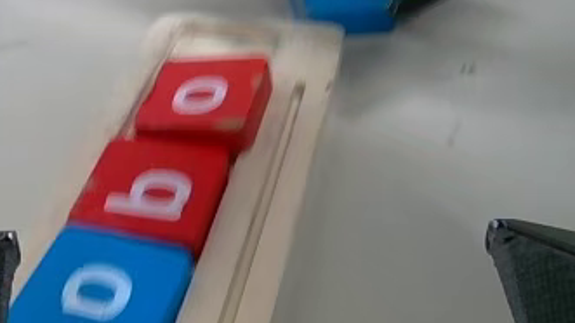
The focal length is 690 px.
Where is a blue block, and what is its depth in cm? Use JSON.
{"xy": [99, 303], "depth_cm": 13.8}
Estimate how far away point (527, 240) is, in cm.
9.1
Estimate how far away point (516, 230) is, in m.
0.094
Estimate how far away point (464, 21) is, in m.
0.214
